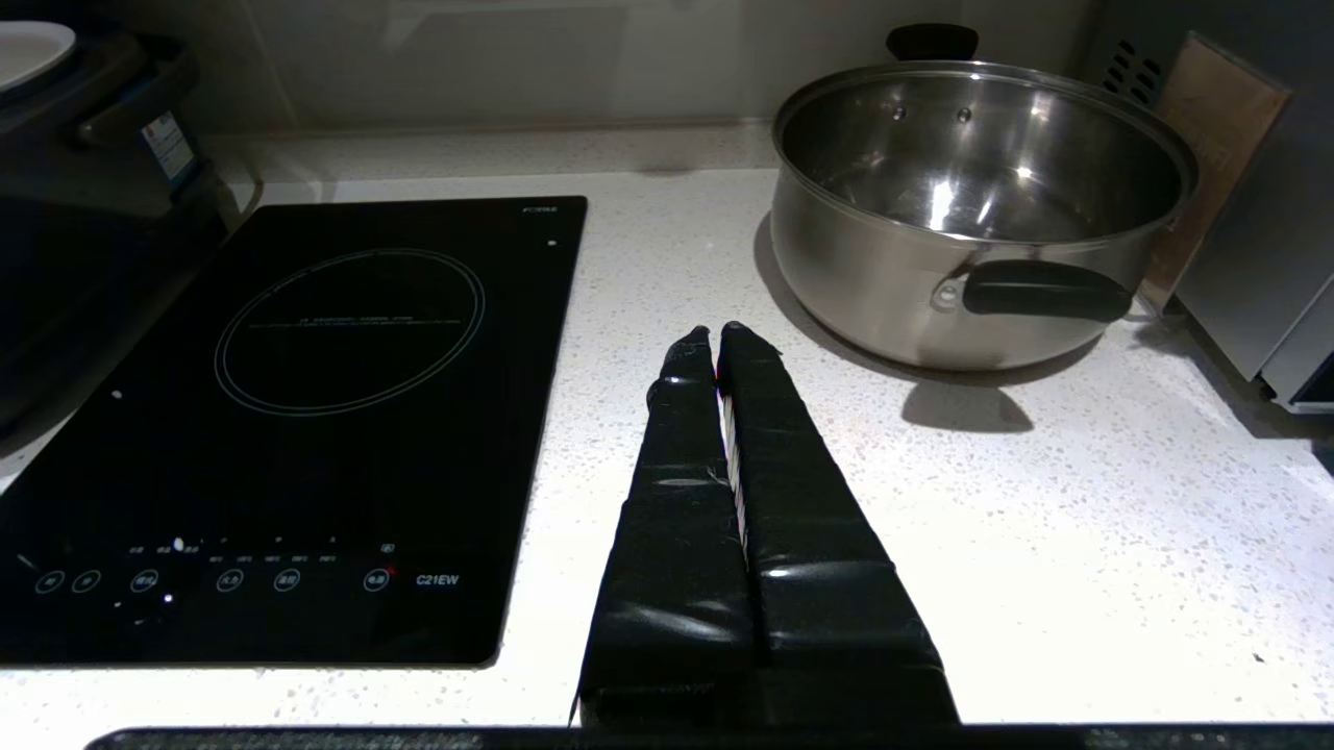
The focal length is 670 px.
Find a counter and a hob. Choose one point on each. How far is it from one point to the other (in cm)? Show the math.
Counter: at (1042, 542), depth: about 30.4 cm
Hob: at (314, 417), depth: about 38.0 cm
Difference across the image: about 37.5 cm
Depth difference = 38.0 - 30.4 = 7.6 cm
Straight-line distance = sqrt(difference across the image^2 + depth difference^2) = sqrt(37.5^2 + 7.6^2) = 38.3 cm
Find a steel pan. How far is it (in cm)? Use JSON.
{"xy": [981, 207], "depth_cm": 43.7}
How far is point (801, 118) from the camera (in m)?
0.420
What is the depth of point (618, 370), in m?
0.396
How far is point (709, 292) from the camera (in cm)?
43.8
